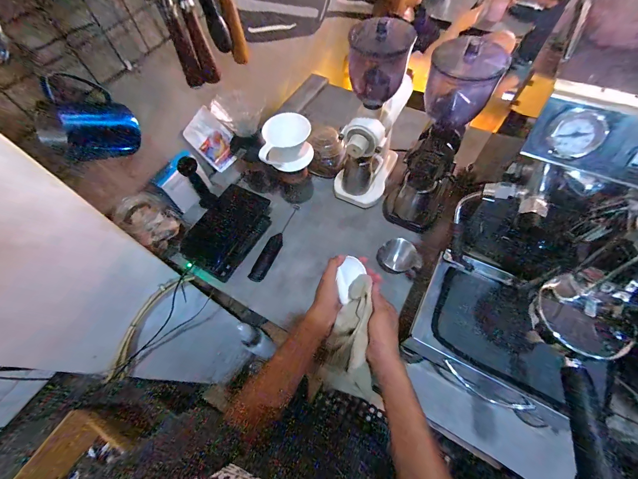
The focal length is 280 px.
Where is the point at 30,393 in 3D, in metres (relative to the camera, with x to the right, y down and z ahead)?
(-0.620, 0.330, 0.605)

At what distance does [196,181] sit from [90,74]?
0.270 metres

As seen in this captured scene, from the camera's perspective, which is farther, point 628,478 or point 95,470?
point 95,470

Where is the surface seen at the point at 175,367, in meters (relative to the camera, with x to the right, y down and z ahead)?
(-0.416, 0.371, 0.817)

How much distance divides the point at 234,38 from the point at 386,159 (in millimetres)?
438

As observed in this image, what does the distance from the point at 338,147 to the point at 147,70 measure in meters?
0.432

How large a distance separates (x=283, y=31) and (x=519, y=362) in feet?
3.222

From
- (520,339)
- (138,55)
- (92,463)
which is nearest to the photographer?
(520,339)

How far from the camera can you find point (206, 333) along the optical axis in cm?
88.7

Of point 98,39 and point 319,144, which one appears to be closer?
point 98,39

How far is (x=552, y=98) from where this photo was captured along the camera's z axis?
0.288 meters

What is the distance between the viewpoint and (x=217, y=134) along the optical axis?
2.410 ft

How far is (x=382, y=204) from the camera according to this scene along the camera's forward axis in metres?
0.719

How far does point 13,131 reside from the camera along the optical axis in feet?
1.420

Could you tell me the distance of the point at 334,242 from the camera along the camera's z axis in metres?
0.694

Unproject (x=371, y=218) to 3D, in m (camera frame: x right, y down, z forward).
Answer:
(0.133, -0.053, 0.714)

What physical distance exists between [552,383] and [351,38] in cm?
55.1

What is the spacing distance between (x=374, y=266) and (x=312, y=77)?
0.709 m

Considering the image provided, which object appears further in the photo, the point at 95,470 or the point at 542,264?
the point at 95,470

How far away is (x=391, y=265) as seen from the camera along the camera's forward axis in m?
0.626

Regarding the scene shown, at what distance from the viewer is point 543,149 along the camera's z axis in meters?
0.298

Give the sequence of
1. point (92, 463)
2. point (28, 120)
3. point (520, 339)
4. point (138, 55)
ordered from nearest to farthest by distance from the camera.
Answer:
point (520, 339)
point (28, 120)
point (138, 55)
point (92, 463)

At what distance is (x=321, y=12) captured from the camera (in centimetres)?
94.3
